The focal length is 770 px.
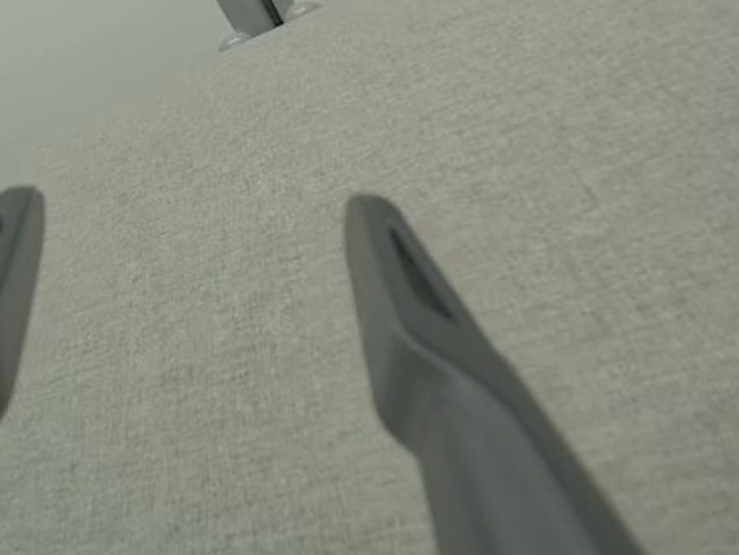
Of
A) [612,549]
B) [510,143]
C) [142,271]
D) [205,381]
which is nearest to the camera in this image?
[612,549]

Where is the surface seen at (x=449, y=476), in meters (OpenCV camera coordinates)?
(0.007, 0.018, 0.077)

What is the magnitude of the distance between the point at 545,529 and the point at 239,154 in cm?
26.0

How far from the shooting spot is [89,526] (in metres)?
0.209

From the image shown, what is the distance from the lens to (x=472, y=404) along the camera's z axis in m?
0.078

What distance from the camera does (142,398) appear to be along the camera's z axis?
0.763ft

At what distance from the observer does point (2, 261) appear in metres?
0.084

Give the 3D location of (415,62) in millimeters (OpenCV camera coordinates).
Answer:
(18, -87, 308)

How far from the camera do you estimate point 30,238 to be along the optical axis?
0.091 metres

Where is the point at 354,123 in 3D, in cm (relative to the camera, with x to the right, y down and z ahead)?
(-0.6, -5.9, 29.3)

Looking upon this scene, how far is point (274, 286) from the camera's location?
9.62 inches

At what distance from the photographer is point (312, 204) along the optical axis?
267 mm

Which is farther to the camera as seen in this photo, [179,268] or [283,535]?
[179,268]

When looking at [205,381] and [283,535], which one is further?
[205,381]

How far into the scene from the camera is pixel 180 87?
39.9 centimetres

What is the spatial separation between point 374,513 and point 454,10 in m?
0.225

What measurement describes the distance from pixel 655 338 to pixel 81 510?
156 mm

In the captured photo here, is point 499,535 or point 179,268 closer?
point 499,535

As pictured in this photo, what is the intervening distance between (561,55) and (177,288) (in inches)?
6.15

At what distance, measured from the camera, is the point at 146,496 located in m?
0.210

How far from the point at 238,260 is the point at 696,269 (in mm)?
134

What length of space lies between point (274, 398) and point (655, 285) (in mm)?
100

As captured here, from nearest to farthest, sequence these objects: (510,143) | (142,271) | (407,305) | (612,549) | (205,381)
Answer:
(612,549) < (407,305) < (205,381) < (510,143) < (142,271)
